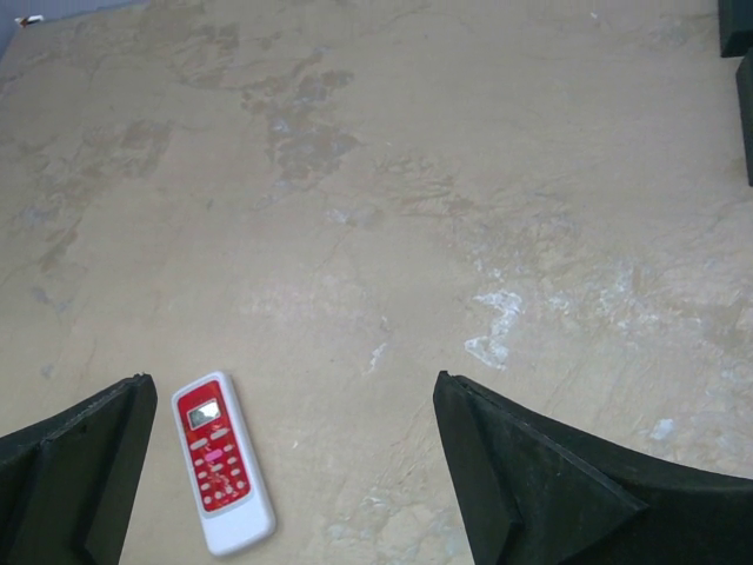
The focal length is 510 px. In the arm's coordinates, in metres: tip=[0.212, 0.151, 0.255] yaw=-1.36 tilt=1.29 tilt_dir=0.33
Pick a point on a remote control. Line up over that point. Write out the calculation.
Remote control: pixel (227, 483)
Going straight down, the gripper lands at: (428, 470)
Offset right in the image ≈ -0.145 m
Offset up in the image ≈ -0.005 m
Image right, in the arm's axes = (cos(yaw), sin(yaw)) = (cos(-1.36), sin(-1.36)) = (0.209, -0.978)
Image up, in the arm's axes = (-sin(yaw), cos(yaw)) = (0.978, 0.209)
Move = offset right · image right + offset up · image up = -0.145 · (0.209, -0.978) + (-0.005) · (0.978, 0.209) = (-0.035, 0.141) m
New position = tip + move = (0.212, 0.151) + (-0.035, 0.141) = (0.177, 0.292) m
Length of the move = √((-0.035)² + 0.141²) = 0.145 m
Lined up to begin with (within 0.02 m)? 0.145 ≥ 0.02, so no
